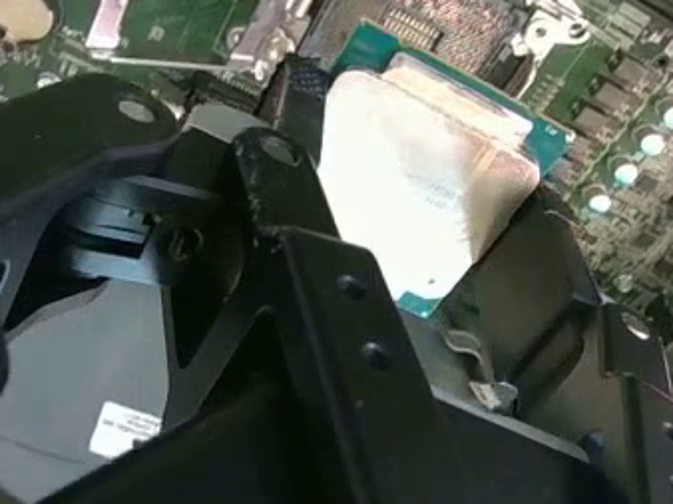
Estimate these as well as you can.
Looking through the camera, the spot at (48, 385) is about 8 inches away.
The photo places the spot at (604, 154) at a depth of 11 inches.
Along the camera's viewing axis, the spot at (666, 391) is 4 inches out.
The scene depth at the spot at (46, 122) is 4 inches.
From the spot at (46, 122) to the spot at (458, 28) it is 7 inches.
